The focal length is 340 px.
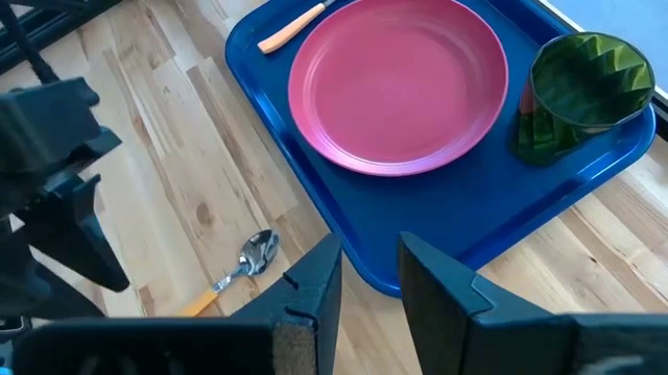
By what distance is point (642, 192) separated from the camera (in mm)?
342

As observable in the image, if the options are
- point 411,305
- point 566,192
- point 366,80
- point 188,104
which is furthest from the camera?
point 188,104

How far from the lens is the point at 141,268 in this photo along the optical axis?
41.4cm

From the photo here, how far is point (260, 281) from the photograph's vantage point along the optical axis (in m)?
0.384

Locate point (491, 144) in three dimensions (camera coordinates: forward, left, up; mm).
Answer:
(386, -172, 51)

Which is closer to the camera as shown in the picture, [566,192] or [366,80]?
[566,192]

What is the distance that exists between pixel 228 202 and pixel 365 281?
7.88 inches

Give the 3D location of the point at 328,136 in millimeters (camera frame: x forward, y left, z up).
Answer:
(406, 15, 62)

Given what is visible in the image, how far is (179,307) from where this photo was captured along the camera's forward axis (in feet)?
1.282

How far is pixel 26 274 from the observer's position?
17.4cm

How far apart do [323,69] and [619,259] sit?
388 mm

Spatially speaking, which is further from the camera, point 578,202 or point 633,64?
point 578,202

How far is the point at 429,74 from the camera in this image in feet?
1.367

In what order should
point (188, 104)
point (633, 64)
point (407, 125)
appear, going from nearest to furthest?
1. point (633, 64)
2. point (407, 125)
3. point (188, 104)

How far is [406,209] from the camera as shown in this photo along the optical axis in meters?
0.379

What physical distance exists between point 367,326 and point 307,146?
8.76 inches

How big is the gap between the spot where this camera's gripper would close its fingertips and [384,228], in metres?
0.272

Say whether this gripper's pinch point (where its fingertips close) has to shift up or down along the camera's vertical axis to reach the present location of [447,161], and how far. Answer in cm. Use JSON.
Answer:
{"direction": "up", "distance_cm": 4.6}

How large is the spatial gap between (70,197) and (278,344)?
23.2cm

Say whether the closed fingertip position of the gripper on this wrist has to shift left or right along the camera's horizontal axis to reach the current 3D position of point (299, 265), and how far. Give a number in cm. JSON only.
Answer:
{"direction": "left", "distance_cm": 2.0}

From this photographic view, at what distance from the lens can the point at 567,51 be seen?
0.303m

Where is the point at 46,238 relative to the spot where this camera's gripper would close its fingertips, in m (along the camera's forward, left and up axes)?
(0.103, 0.198, -0.013)

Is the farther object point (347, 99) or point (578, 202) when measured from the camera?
point (347, 99)

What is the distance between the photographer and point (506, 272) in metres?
0.342

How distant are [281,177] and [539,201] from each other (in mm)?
293

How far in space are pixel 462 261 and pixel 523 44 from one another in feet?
0.936

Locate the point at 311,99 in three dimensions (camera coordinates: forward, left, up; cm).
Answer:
(42.5, 3.7, 11.2)
